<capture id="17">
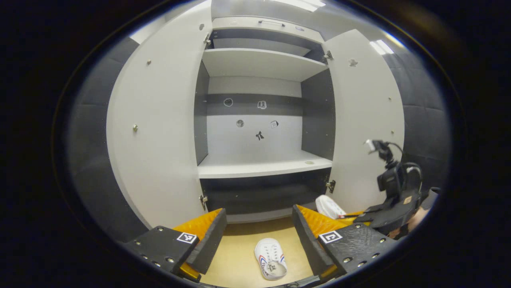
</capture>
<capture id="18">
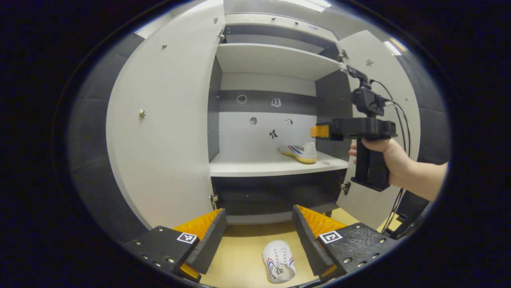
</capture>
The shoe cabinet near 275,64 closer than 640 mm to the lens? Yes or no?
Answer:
Yes
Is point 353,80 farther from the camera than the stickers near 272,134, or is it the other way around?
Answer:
The stickers near 272,134
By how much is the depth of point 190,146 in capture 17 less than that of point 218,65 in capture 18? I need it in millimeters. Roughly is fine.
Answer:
132 mm
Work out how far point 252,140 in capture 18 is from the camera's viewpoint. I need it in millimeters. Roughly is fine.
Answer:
Approximately 592 mm
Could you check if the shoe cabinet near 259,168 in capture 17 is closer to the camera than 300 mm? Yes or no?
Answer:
No
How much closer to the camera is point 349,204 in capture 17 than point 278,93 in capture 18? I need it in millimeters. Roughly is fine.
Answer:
257 mm
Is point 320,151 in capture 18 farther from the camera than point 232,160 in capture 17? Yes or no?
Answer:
Yes
